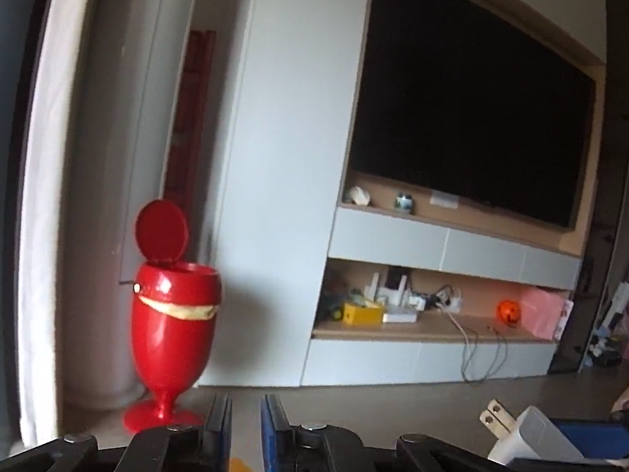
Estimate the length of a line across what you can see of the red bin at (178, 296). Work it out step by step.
Real size ≈ 22.8 cm
Edges: (131, 315), (215, 320)
Size in the image = sqrt((215 - 131)^2 + (320 - 315)^2) = 84 px
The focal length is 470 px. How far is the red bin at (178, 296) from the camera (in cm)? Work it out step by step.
Distance from the camera = focal length * real size / size in the image = 470 * 22.8 / 84 = 127.6 cm
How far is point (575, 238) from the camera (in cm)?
223.5
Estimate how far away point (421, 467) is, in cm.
7.9
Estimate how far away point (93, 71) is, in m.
1.159
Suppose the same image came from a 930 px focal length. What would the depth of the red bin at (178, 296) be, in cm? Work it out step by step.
Distance from the camera = focal length * real size / size in the image = 930 * 22.8 / 84 = 252.4 cm
